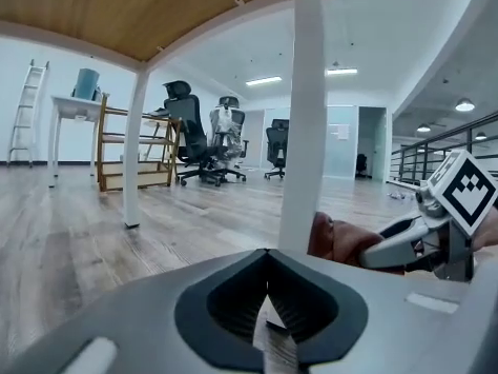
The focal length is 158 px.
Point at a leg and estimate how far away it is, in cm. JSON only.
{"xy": [305, 118], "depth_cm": 22.5}
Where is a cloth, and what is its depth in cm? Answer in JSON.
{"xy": [336, 238], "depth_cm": 20.2}
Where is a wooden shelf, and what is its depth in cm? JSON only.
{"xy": [155, 179], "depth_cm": 131.0}
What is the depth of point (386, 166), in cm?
399.7
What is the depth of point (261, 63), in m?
4.660
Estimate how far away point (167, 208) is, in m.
0.860
